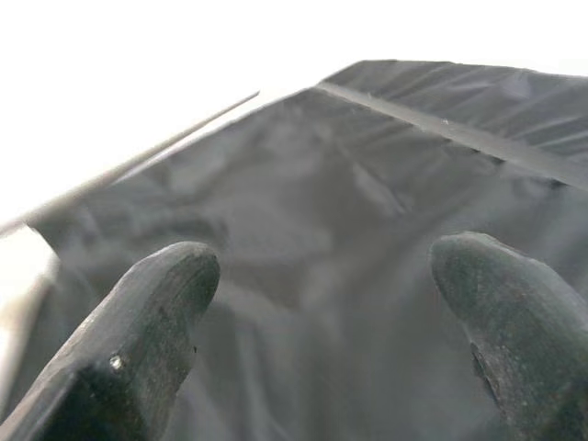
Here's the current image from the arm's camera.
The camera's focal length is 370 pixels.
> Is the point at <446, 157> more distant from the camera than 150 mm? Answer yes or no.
Yes.
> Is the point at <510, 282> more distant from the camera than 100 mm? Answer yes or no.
No.
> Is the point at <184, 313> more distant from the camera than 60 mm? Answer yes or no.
Yes.
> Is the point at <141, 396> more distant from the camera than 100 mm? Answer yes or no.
No.
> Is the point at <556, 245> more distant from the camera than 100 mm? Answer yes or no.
Yes.
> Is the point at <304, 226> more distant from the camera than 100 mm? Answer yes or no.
Yes.
